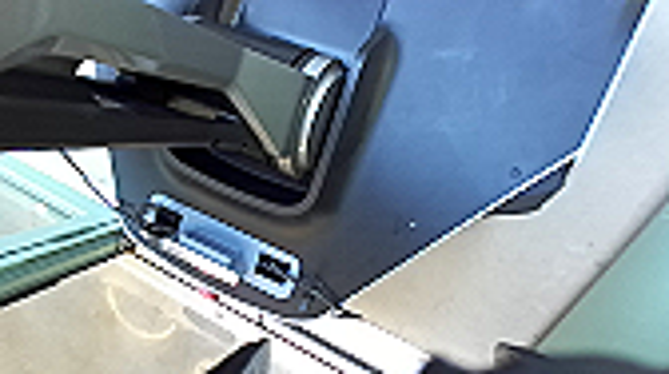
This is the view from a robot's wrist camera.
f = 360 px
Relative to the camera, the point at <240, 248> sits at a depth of 47.4 centimetres.
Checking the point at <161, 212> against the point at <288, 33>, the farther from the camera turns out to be the point at <161, 212>.
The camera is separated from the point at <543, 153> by 35.8 centimetres.
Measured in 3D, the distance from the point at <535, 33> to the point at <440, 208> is 19.9 centimetres.
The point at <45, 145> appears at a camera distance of 18.2 centimetres.
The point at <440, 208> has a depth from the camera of 39.2 centimetres.
